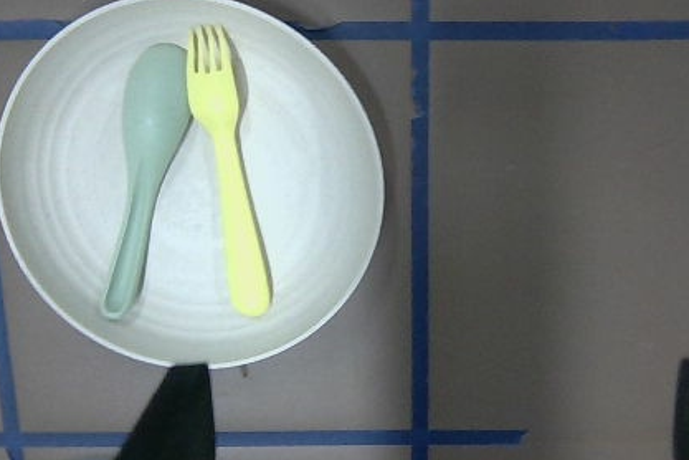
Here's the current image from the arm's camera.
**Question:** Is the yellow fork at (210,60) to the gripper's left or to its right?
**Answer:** Left

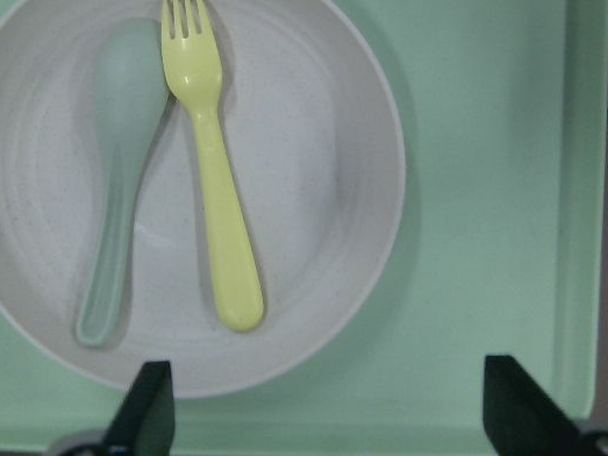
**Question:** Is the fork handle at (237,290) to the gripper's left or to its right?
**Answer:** Left

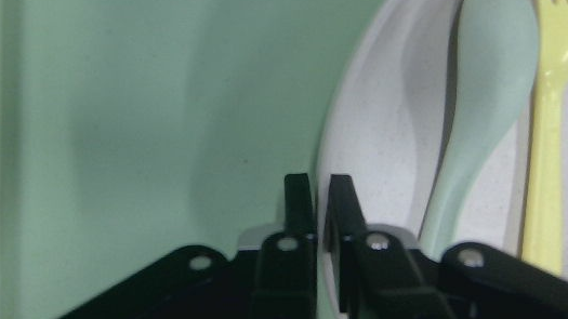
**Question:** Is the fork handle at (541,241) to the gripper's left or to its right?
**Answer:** Right

